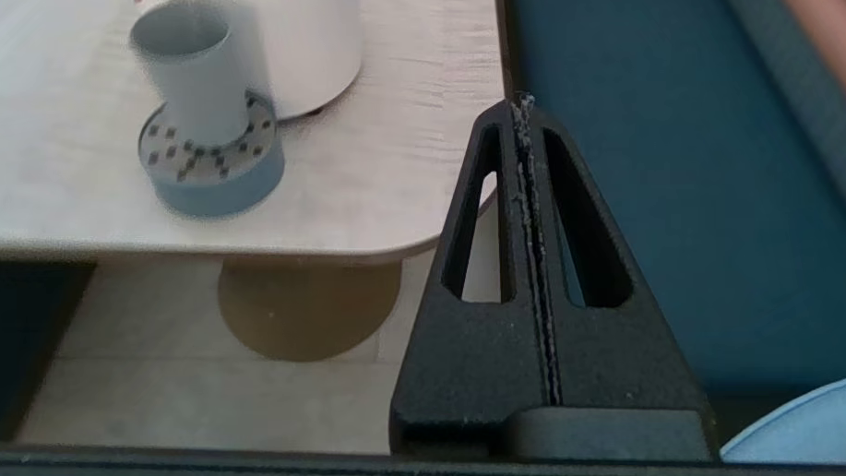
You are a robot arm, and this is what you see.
Operator: If the cup were knocked straight sideways toward the farther of the photo's left and right edges, which edge would it head for, right or left?
A: left B: right
Robot: B
Operator: If this picture were projected onto a translucent screen, which side would the cup be on for someone watching from behind it: left or right?
A: left B: right
Robot: B
Operator: Which side of centre, right or left, is the only one the perforated drip tray seen at (211, 178) is present in?
A: right B: left
Robot: B
